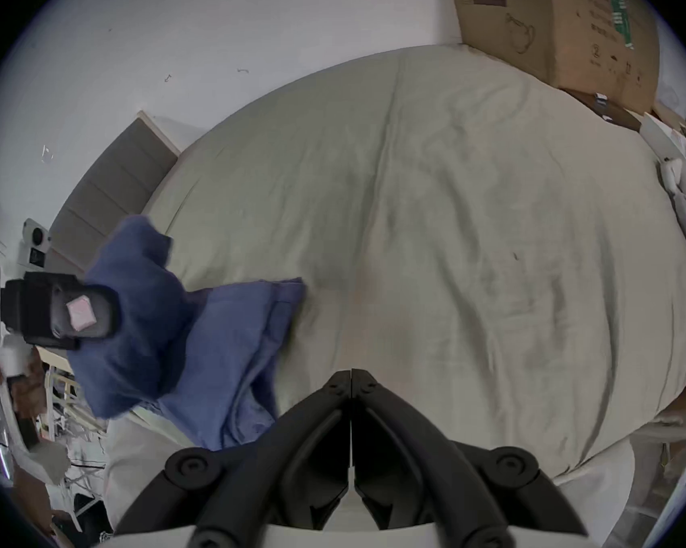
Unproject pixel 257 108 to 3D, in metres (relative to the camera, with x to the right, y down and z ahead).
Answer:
(-0.316, -0.607, 0.661)

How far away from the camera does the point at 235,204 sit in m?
0.330

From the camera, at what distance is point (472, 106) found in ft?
0.844

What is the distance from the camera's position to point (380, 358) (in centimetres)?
15.6

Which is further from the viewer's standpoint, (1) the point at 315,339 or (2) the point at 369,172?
(2) the point at 369,172

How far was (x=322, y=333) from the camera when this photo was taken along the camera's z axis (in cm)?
18.0

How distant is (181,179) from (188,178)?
7.7cm

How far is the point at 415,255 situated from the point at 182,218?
1.569 feet

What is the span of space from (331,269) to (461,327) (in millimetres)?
120

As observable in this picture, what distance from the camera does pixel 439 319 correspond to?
0.502ft

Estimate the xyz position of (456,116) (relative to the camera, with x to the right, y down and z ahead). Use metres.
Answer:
(0.163, -0.230, 0.254)

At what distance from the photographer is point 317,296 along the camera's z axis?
19.7cm

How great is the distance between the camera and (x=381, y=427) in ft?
0.199

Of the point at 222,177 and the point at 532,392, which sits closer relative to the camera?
the point at 532,392

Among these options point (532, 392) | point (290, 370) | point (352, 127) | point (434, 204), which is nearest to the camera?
point (532, 392)

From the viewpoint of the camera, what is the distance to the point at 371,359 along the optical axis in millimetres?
158

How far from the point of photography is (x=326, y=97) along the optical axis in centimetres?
44.4

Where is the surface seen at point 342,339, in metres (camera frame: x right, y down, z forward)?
(0.000, 0.050, 0.172)

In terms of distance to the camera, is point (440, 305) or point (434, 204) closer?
point (440, 305)

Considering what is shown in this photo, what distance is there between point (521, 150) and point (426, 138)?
0.121 meters

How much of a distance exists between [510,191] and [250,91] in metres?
1.118

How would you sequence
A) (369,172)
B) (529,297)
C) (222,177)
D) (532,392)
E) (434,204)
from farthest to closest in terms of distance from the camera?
(222,177) > (369,172) > (434,204) > (529,297) > (532,392)

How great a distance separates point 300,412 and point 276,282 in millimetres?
165
